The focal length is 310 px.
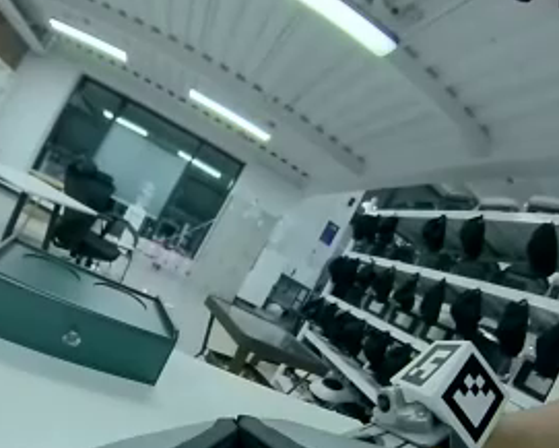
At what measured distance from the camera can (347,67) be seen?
9.196 feet

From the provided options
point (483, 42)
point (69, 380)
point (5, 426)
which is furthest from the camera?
point (483, 42)

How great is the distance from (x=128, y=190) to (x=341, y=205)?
3.307 metres

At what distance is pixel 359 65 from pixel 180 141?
3.083 meters

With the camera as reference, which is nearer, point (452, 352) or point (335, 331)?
point (452, 352)

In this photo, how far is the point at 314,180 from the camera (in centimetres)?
508.2

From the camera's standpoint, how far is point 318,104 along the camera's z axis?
3.636 m

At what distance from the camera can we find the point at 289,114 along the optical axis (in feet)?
13.274

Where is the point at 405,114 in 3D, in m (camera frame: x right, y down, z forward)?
(1.248, -1.087, 3.022)

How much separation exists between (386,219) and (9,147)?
5485 mm

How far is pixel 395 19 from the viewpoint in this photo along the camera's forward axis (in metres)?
2.049

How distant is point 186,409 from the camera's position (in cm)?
32.9

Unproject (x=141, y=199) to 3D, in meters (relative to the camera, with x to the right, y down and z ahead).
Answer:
(-2.122, -0.422, 4.559)

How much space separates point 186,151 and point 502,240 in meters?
4.319

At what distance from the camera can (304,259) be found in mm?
4780

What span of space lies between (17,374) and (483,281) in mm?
1903

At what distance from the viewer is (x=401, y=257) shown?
238.3 cm

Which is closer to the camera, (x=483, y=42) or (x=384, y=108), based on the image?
(x=483, y=42)

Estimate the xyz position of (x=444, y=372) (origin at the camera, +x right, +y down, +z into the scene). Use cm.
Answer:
(13.0, 11.0, 21.5)

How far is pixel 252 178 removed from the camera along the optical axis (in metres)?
4.967

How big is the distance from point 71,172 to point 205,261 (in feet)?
8.990

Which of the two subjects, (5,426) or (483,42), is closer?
(5,426)

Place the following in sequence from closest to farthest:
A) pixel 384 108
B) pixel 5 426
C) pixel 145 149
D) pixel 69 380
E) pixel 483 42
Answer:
pixel 5 426 < pixel 69 380 < pixel 483 42 < pixel 384 108 < pixel 145 149
